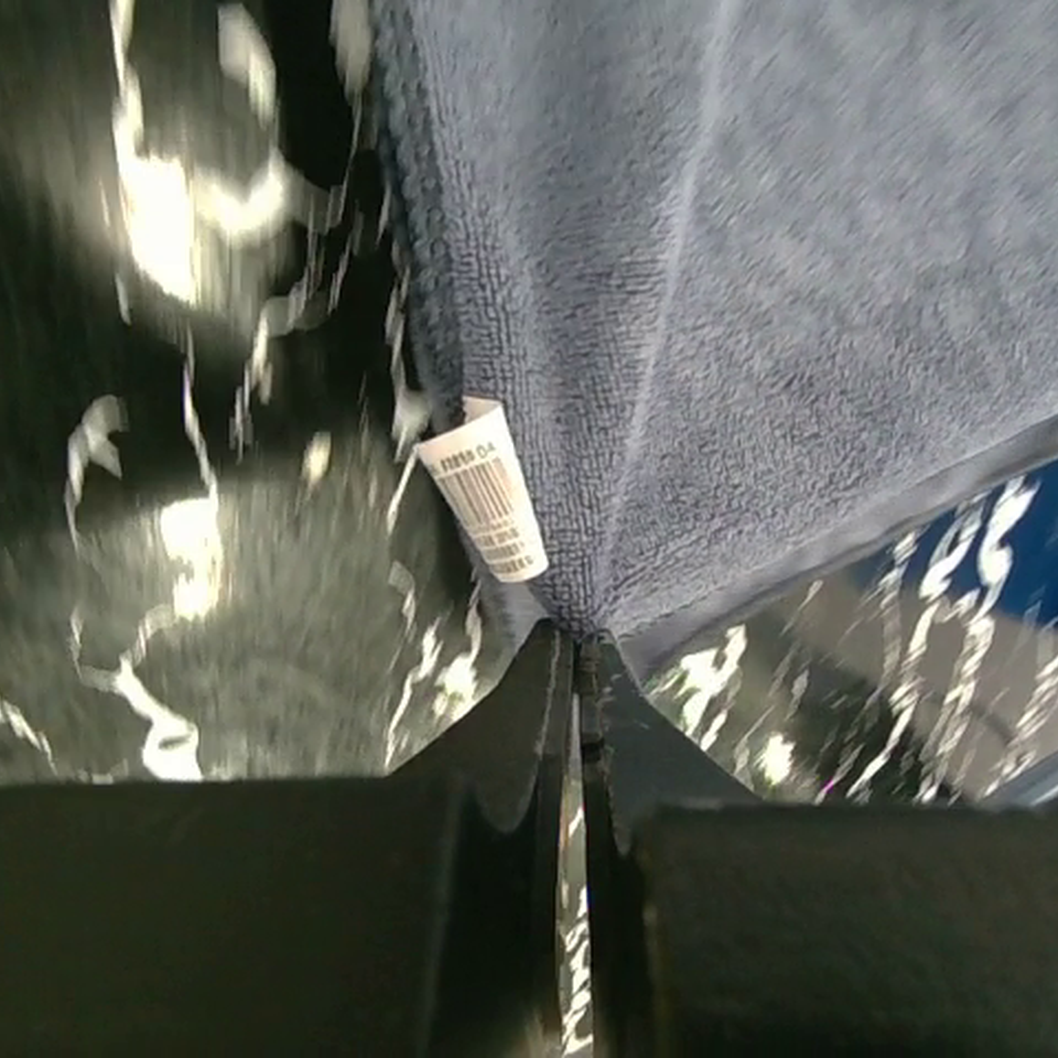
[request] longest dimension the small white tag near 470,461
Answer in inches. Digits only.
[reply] 1.1
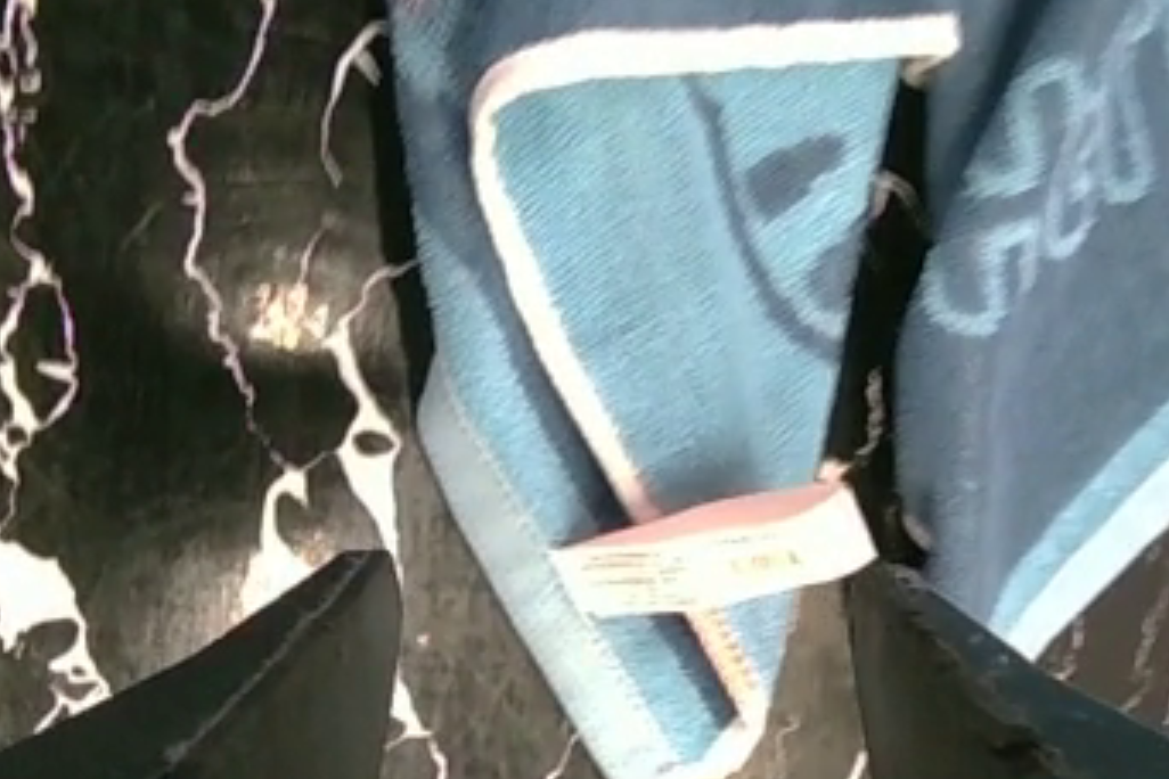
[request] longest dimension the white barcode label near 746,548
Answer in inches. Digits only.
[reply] 2.2
